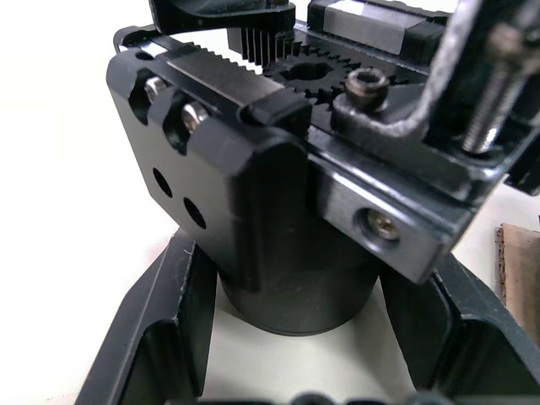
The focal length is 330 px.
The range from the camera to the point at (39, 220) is 111mm.
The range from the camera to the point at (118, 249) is 103mm.
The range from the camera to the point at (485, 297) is 60mm.
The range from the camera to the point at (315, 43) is 70mm.
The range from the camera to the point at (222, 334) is 88mm.
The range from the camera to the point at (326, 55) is 67mm.
